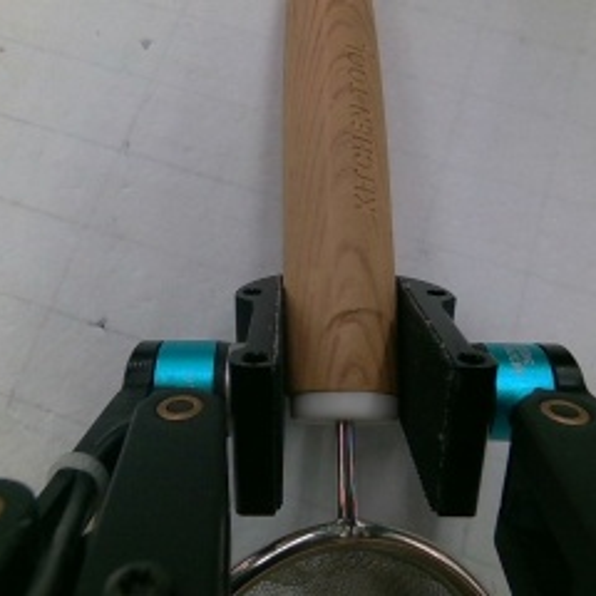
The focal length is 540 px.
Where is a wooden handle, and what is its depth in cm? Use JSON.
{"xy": [336, 180], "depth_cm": 9.0}
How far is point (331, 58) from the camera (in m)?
0.096
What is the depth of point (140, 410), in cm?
6.7
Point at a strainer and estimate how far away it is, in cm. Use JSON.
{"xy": [348, 555], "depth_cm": 8.5}
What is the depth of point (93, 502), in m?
0.061
